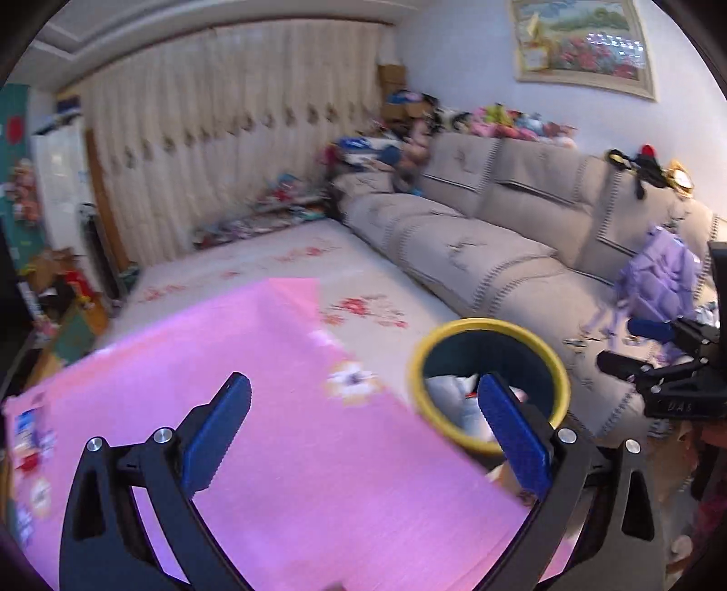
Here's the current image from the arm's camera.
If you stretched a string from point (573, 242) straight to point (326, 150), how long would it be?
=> 228.1 centimetres
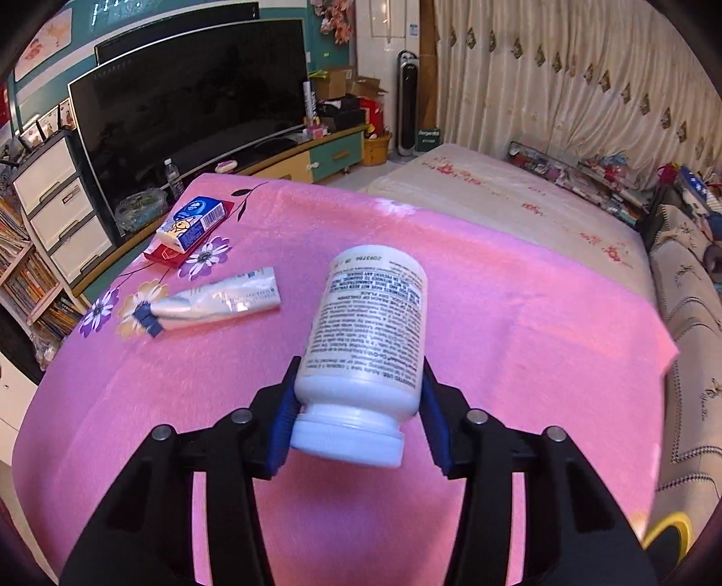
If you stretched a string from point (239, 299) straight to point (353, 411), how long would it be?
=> 15.9 centimetres
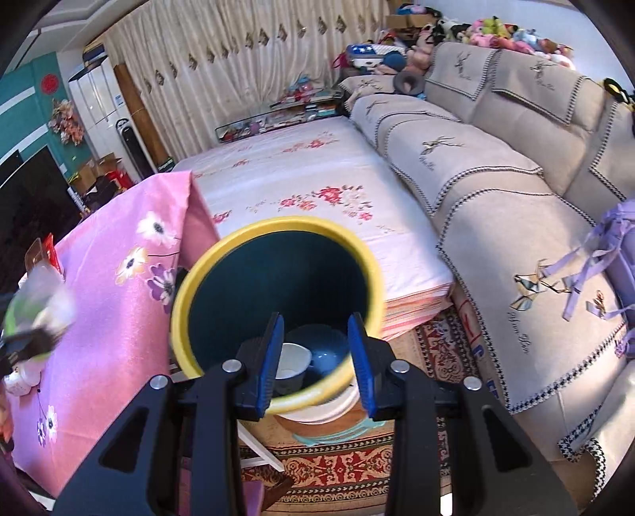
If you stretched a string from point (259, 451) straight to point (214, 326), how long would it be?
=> 50.8 centimetres
